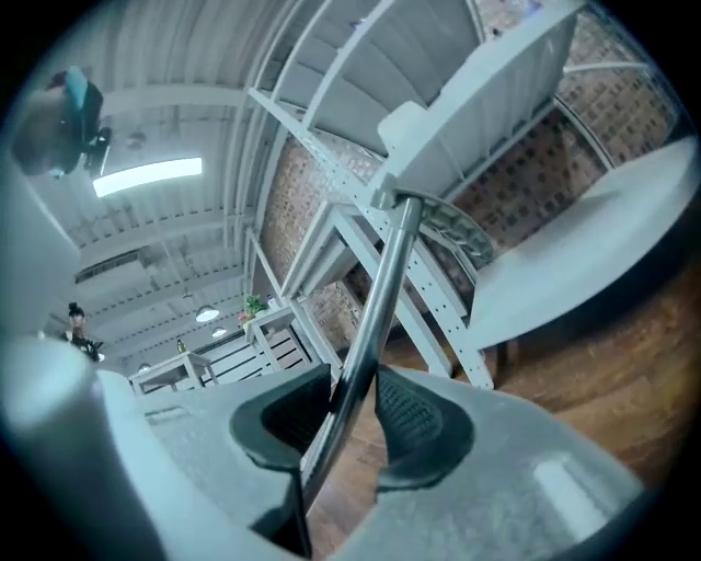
**Question:** So how far away from us is the point at (377, 286) in this picture, in m?
**Answer:** Around 0.10 m

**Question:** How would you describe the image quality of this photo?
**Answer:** It is a slightly soft fisheye image with strong distortion, dark corners and a cool bluish tint.

**Question:** Distance of the point at (377, 286) relative to pixel (242, 217), in m?
**Answer:** Around 2.93 m

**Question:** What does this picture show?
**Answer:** A gripper with black pads holds a shiny metal rod in a room with pale furniture, brick walls, a wood floor and a white ceiling, with a person in the background.

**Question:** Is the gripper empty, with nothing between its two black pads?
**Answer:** No, it isn't empty.

